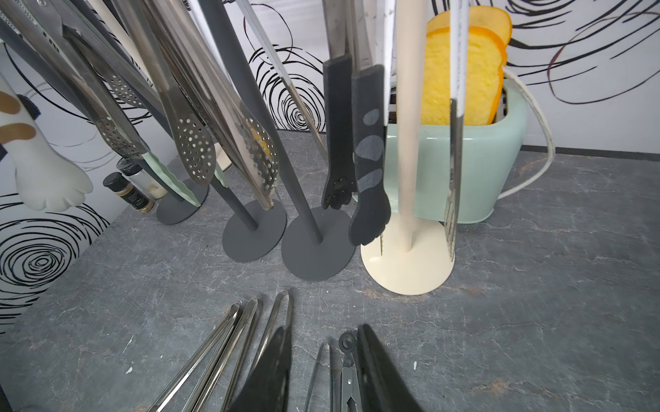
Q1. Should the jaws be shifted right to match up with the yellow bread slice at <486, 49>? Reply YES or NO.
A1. YES

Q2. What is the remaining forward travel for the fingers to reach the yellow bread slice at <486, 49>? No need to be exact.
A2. Around 21 centimeters to go.

